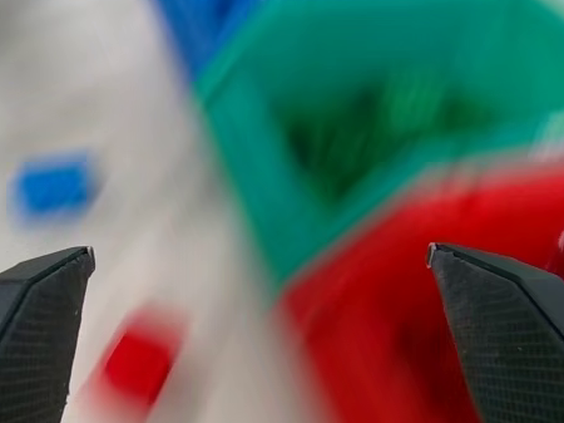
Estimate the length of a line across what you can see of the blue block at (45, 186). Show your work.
Actual size: about 3.7 cm
Opposite edges: (12, 189), (93, 182)
Size in the image = sqrt((93 - 12)^2 + (189 - 182)^2) = 81 px
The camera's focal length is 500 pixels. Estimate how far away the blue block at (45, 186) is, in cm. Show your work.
Depth = focal length * actual size / size in the image = 500 * 3.7 / 81 = 22.8 cm
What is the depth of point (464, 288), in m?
0.091
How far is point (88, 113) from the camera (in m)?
0.293
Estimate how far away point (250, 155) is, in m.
0.218
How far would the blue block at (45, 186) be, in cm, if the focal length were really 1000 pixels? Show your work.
Depth = focal length * actual size / size in the image = 1000 * 3.7 / 81 = 45.7 cm
